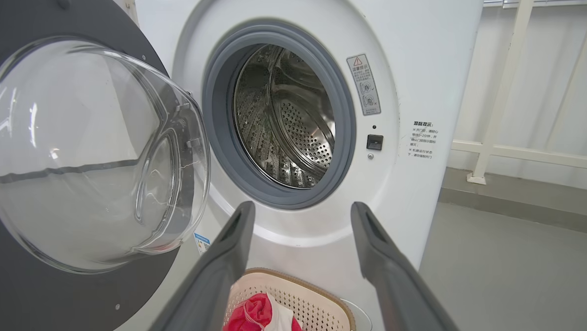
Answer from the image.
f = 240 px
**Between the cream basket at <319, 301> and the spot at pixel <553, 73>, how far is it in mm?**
around 1161 mm

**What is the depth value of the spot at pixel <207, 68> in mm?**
around 458 mm

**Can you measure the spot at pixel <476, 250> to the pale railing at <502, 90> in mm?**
around 569 mm

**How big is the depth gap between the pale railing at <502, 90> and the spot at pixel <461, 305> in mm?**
around 256 mm

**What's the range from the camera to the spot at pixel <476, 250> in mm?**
around 764 mm

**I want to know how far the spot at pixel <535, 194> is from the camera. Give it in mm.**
around 966 mm

